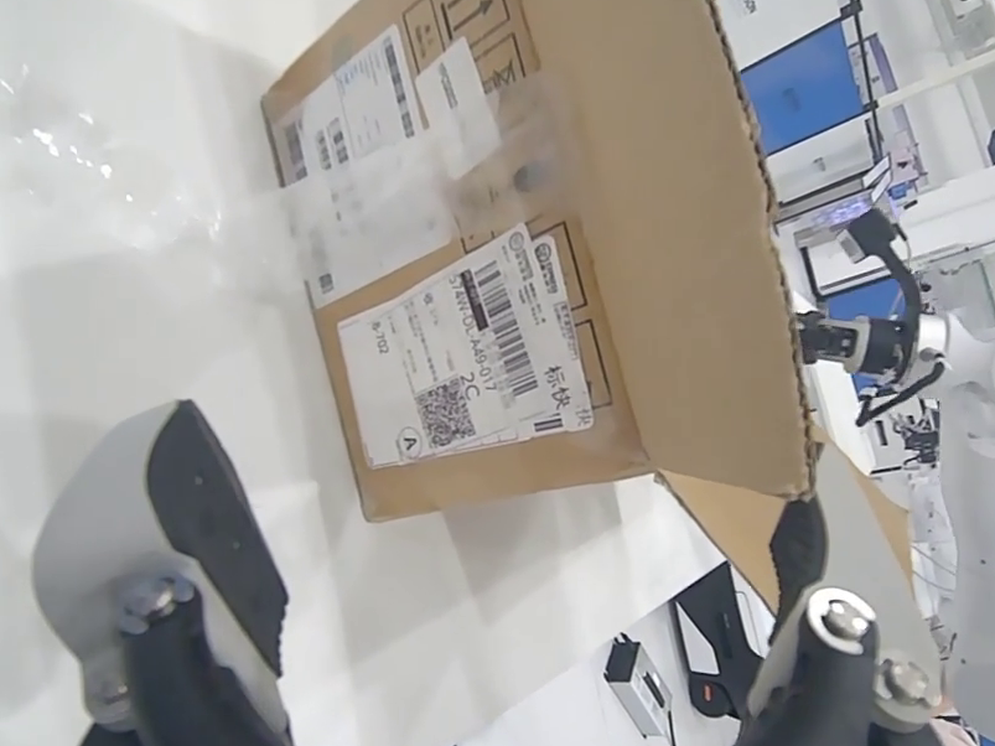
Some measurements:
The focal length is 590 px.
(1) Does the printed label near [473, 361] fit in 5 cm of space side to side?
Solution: no
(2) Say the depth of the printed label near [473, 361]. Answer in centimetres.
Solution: 24.9 cm
